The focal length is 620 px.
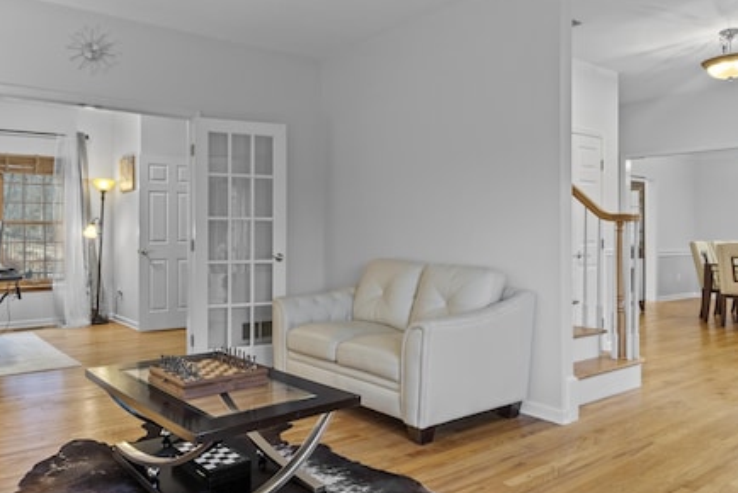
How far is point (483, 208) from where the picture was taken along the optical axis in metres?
4.15

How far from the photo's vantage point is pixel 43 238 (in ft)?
24.7

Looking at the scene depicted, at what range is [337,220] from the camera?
553 centimetres

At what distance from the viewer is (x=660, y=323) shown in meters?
7.74

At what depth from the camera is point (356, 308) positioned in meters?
4.62

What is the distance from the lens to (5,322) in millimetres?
7160

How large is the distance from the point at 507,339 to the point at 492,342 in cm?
14

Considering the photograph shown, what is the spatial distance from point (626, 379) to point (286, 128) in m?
3.33

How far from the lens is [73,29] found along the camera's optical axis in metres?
4.25

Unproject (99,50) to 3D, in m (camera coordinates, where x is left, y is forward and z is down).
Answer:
(1.93, 4.37, -1.41)

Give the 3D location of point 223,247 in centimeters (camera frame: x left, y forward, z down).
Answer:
(118, 503, 0)

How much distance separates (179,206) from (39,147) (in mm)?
1851

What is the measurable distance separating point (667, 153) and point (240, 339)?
16.8ft

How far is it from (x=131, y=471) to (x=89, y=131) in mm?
5933

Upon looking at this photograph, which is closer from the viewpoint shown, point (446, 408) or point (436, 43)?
point (446, 408)

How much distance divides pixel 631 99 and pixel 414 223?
3.99 metres

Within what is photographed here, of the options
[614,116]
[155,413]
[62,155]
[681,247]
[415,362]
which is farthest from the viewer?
[681,247]

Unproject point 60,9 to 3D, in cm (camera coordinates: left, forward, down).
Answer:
(213, 419, -163)

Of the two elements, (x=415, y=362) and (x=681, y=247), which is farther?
(x=681, y=247)

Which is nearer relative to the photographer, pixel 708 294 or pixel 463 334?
pixel 463 334

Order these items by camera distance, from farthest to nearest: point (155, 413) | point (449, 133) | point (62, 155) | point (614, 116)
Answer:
point (62, 155) → point (614, 116) → point (449, 133) → point (155, 413)

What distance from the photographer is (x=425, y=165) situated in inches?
181

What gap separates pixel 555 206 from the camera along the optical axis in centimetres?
372
